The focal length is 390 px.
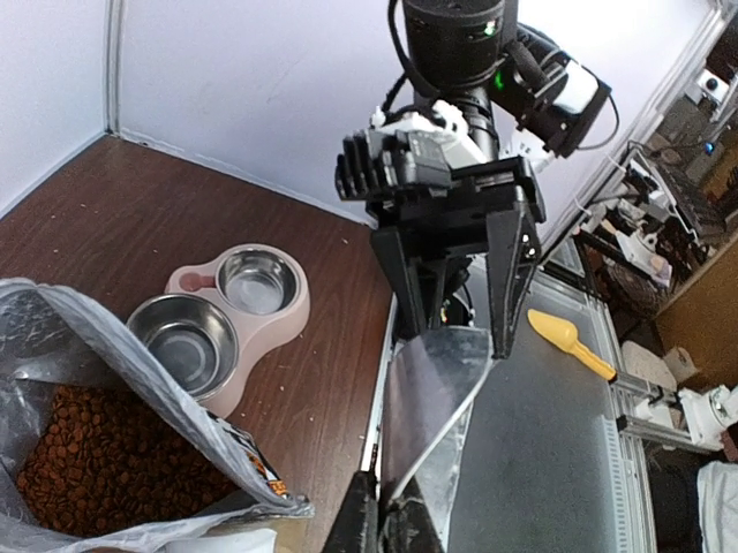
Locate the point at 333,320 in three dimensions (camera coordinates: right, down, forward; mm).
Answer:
(-69, 49, 579)

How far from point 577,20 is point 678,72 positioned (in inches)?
8.29

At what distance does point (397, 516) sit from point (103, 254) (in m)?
0.609

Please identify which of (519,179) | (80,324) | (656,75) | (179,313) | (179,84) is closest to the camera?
(80,324)

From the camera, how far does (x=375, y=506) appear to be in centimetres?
7.8

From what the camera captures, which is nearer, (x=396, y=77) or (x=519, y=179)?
(x=519, y=179)

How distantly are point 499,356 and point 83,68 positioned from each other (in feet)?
2.862

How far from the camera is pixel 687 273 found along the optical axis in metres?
3.262

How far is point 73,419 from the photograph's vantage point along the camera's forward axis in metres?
0.209

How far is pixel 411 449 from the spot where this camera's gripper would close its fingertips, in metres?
0.015

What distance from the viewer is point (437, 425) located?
92 millimetres

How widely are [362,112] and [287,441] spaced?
1.825 feet

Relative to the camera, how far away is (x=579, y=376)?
0.689 metres

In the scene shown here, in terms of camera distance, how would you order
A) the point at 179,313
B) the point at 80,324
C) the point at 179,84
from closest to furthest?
the point at 80,324
the point at 179,313
the point at 179,84

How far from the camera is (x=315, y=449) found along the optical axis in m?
0.440

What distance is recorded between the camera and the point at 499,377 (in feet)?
2.025

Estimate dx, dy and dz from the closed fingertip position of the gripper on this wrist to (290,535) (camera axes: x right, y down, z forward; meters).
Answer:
(-0.044, 0.065, 0.063)

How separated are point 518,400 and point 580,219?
37.7 cm

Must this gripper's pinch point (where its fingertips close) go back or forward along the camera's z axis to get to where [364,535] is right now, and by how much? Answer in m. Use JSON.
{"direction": "back", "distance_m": 0.029}

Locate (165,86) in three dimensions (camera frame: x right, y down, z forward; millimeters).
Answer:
(-444, -417, 647)

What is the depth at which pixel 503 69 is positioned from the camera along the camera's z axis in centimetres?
23.3

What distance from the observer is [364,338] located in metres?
0.580

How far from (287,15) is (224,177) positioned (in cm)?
33.3

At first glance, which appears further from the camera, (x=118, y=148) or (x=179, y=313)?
(x=118, y=148)

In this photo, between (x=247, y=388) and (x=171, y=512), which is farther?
(x=247, y=388)

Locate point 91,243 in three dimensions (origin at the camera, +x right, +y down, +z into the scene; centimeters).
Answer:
(-45.5, -7.0, 49.5)

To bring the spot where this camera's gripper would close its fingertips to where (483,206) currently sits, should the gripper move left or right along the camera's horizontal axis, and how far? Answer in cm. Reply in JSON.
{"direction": "right", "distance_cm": 5.3}
